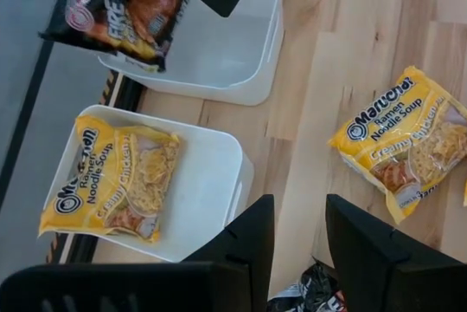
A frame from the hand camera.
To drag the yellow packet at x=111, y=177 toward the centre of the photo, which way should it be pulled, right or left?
right

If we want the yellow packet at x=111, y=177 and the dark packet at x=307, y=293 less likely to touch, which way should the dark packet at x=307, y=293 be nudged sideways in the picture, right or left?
right

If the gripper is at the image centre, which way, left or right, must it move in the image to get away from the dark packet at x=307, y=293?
left

